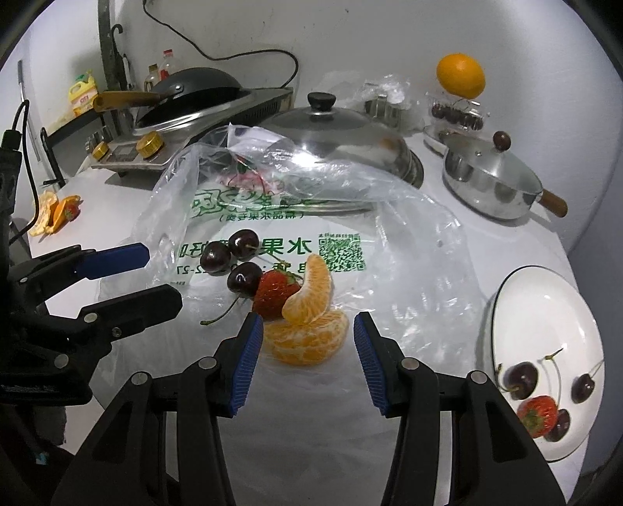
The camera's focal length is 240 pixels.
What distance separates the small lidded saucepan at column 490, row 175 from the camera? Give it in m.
around 0.213 m
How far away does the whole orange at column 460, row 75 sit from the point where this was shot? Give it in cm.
around 25.5 cm
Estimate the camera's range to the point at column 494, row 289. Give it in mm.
around 183 mm
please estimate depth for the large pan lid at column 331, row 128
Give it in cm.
around 29.0 cm
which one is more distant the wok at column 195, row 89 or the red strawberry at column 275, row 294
the wok
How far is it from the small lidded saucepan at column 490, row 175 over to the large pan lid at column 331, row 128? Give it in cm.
around 21.5 cm
